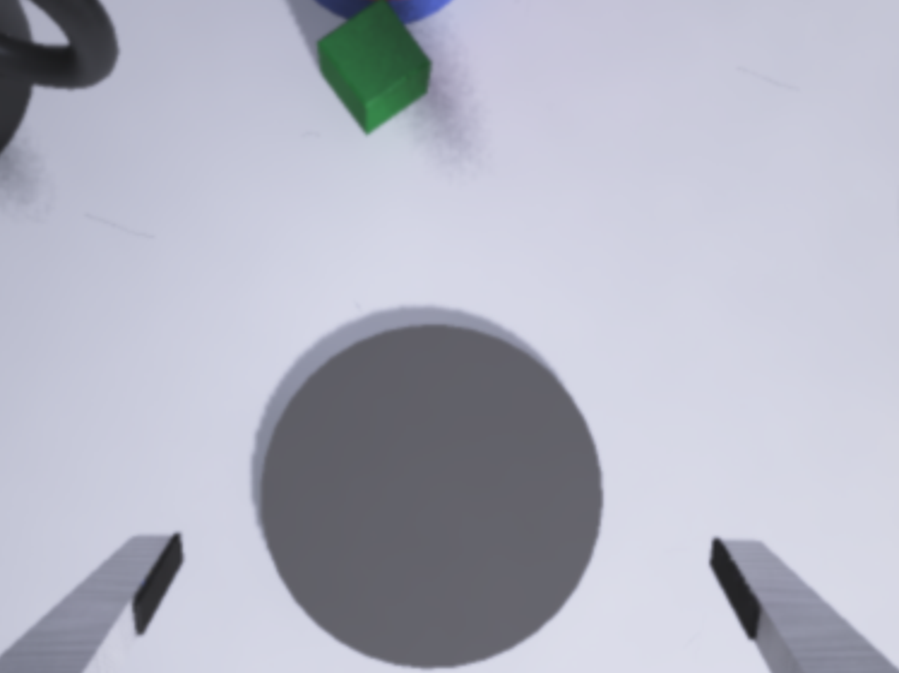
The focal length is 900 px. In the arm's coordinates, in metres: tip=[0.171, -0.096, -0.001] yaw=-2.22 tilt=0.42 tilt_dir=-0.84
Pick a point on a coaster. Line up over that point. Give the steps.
Coaster: at (431, 496)
Where the gripper would land: (426, 524)
Gap right in the picture ~ 0.001 m
Gap up in the picture ~ 0.008 m
Picture right, in the arm's axes = (cos(yaw), sin(yaw)) = (cos(-2.22), sin(-2.22)) = (-0.605, -0.797)
Picture up, in the arm's axes = (-sin(yaw), cos(yaw)) = (0.797, -0.605)
Move = gap right * picture right + gap up * picture up = 0.001 * (-0.605, -0.797) + 0.008 * (0.797, -0.605) = (0.006, -0.006) m
Target = tip + move = (0.171, -0.096) + (0.006, -0.006) = (0.177, -0.102) m
Distance to move = sqrt(0.006**2 + (-0.006)**2) = 0.008 m
Lined up already (within 0.02 m)? 0.008 < 0.02, so yes
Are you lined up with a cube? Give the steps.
Cube: at (373, 66)
Where the gripper would land: (426, 524)
Gap right in the picture ~ -0.015 m
Gap up in the picture ~ 0.116 m
Picture right, in the arm's axes = (cos(yaw), sin(yaw)) = (cos(-2.22), sin(-2.22)) = (-0.605, -0.797)
Picture up, in the arm's axes = (-sin(yaw), cos(yaw)) = (0.797, -0.605)
Move = gap right * picture right + gap up * picture up = -0.015 * (-0.605, -0.797) + 0.116 * (0.797, -0.605) = (0.102, -0.058) m
Target = tip + move = (0.171, -0.096) + (0.102, -0.058) = (0.273, -0.154) m
Distance to move = sqrt(0.102**2 + (-0.058)**2) = 0.117 m
Lined up (within 0.02 m)? 0.117 >= 0.02, so no
